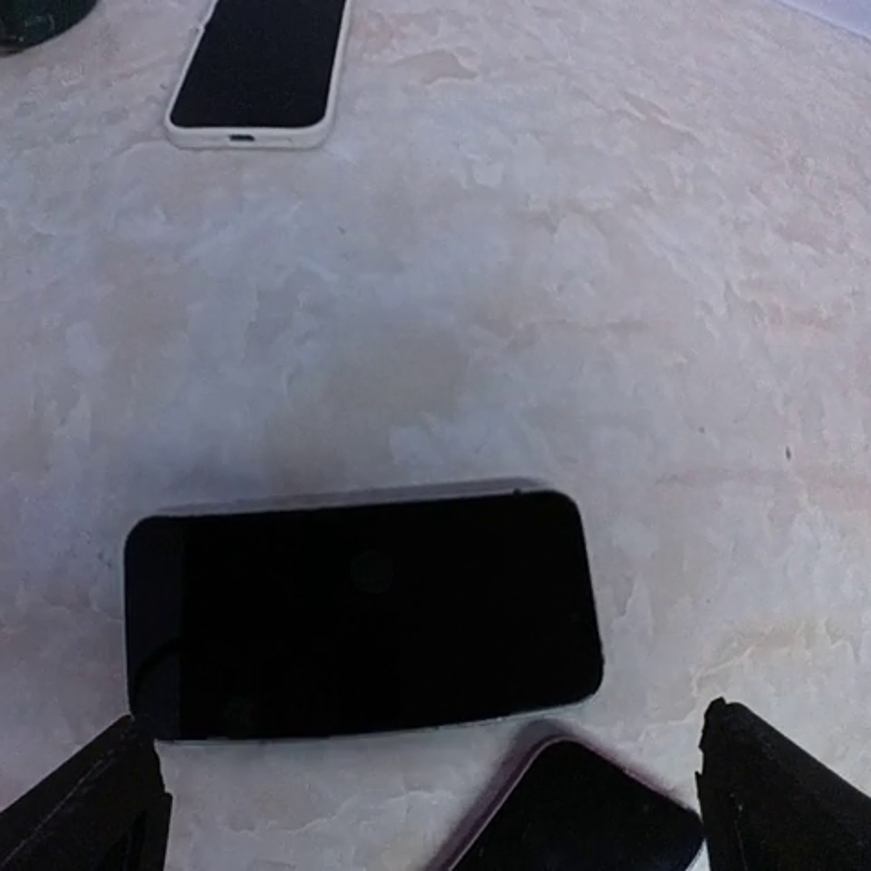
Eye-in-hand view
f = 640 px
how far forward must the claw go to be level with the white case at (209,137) roughly 217 mm
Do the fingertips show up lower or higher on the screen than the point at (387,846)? higher
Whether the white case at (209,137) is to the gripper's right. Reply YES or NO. NO
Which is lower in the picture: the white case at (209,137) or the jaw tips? the jaw tips
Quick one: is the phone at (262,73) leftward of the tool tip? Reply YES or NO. YES
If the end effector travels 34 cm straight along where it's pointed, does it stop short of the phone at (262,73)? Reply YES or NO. NO
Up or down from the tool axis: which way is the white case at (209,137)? up
